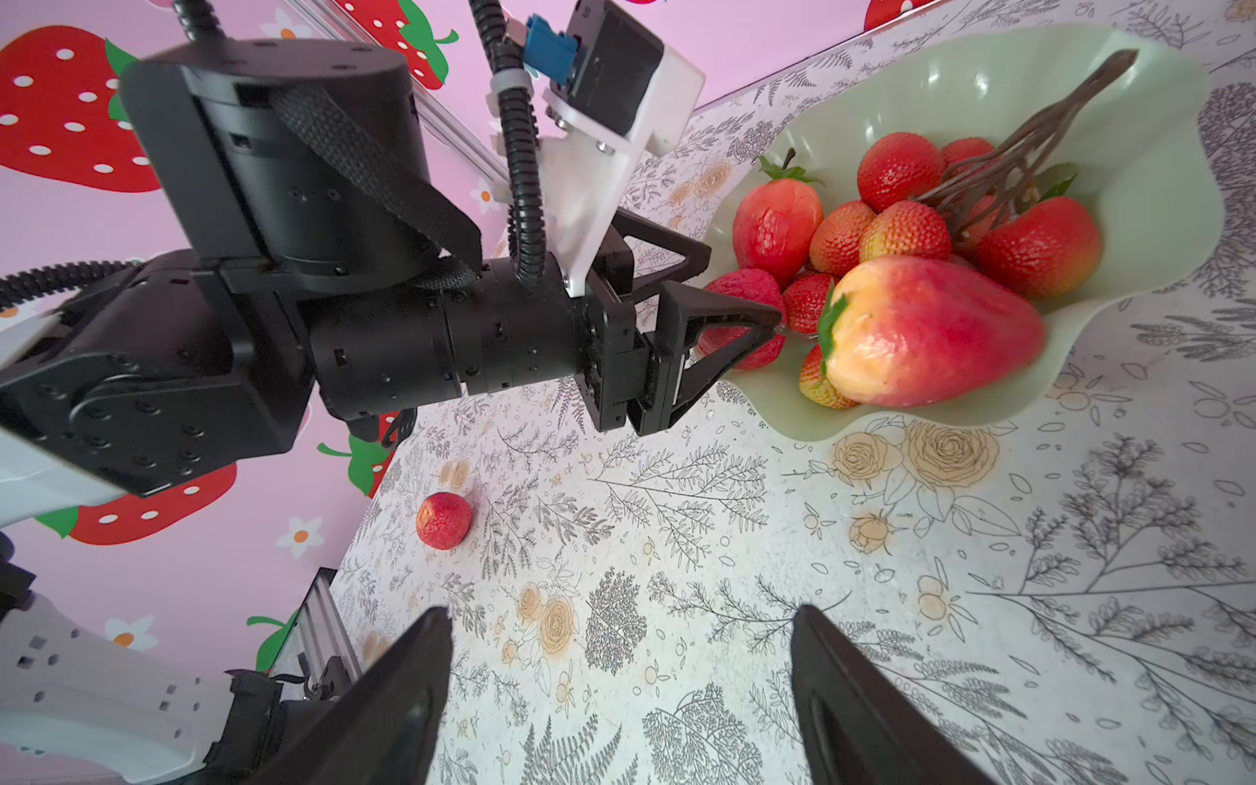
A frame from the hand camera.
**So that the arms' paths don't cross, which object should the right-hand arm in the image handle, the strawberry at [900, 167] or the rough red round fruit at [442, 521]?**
the strawberry

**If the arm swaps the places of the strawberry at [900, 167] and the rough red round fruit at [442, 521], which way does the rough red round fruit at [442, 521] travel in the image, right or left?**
right

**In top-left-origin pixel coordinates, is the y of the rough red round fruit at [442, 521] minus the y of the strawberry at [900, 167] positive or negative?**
positive

